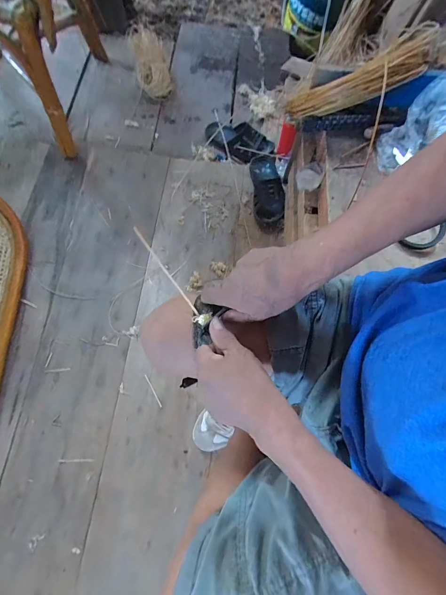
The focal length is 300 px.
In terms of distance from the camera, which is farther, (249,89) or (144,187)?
(249,89)

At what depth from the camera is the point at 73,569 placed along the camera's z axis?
2.030 ft

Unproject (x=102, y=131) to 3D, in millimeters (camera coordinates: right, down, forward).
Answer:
(-420, -581, 1039)

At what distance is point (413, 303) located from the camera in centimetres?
29.1

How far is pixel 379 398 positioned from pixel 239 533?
0.819ft

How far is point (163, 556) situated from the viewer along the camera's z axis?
0.623 meters

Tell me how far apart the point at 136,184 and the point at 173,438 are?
72.8 cm

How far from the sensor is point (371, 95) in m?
0.562

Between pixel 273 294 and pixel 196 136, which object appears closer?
pixel 273 294

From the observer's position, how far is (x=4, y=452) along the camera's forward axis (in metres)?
0.686

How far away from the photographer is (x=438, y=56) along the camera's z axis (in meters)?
0.885

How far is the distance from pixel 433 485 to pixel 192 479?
564mm

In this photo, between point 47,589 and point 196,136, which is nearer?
point 47,589

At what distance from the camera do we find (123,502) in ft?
2.190

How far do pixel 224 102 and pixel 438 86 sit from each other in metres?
0.703

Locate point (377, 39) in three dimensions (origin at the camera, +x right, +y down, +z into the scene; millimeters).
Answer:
(578, -963, 1112)

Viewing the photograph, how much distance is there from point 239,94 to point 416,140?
29.23 inches

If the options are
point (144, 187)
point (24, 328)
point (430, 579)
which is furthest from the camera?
point (144, 187)

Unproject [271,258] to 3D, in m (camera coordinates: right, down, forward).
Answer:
(0.054, -0.043, 0.329)

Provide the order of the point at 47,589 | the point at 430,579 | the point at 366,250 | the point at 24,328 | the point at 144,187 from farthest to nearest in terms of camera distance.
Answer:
1. the point at 144,187
2. the point at 24,328
3. the point at 47,589
4. the point at 366,250
5. the point at 430,579

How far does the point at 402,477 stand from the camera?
0.245 m

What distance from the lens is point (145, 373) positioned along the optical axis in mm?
754

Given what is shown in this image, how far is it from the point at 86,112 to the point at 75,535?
1.276 metres
